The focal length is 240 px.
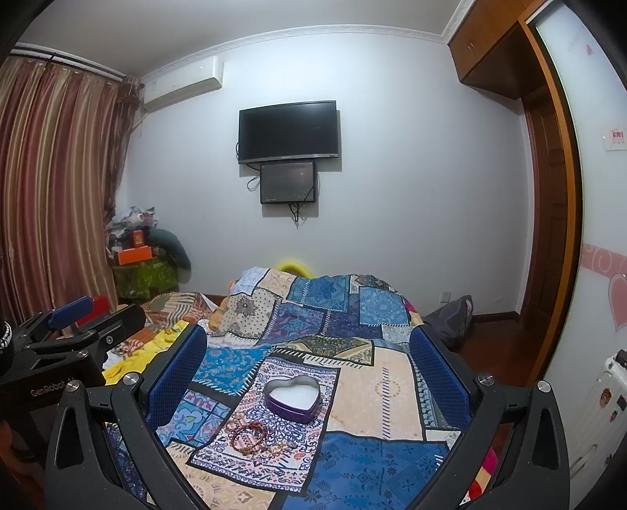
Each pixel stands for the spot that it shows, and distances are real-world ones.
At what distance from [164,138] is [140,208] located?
0.704 metres

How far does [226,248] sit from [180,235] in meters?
0.471

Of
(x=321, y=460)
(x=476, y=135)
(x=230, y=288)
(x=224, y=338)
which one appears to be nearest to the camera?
(x=321, y=460)

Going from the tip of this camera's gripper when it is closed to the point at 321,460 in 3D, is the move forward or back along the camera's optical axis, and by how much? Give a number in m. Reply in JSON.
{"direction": "forward", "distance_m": 0.114}

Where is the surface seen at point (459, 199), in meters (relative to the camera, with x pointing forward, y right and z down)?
(1.521, 1.166, -0.450)

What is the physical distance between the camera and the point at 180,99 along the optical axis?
1656 millimetres

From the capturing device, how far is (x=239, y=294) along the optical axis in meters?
0.961

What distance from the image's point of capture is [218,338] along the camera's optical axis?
782 millimetres

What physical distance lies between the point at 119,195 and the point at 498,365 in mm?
3536

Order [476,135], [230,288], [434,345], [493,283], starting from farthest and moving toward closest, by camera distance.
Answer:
[493,283] → [476,135] → [230,288] → [434,345]

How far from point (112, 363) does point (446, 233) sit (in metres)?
2.103

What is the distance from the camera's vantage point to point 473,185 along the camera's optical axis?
1.476 m

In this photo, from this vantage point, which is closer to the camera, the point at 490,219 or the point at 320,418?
the point at 320,418

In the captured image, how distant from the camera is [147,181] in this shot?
72.92 inches

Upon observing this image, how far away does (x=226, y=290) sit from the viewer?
6.370 feet

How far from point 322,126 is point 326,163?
273 millimetres

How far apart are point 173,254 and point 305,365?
167.9 centimetres

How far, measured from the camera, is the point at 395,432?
0.997ft

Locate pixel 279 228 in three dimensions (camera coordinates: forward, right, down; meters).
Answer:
(1.777, -0.188, -0.226)

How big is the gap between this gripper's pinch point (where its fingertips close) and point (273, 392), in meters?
0.335

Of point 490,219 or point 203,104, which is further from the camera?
point 203,104

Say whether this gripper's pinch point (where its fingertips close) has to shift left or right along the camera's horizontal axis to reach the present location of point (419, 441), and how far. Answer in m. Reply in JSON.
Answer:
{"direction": "right", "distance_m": 0.181}

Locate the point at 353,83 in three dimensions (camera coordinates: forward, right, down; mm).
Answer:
(1458, 363, -1336)

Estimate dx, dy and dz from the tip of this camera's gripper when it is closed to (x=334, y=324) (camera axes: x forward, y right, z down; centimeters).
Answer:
(73.2, 10.4, 20.1)

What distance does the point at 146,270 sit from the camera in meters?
1.535

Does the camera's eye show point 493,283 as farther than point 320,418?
Yes

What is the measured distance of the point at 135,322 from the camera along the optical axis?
128 millimetres
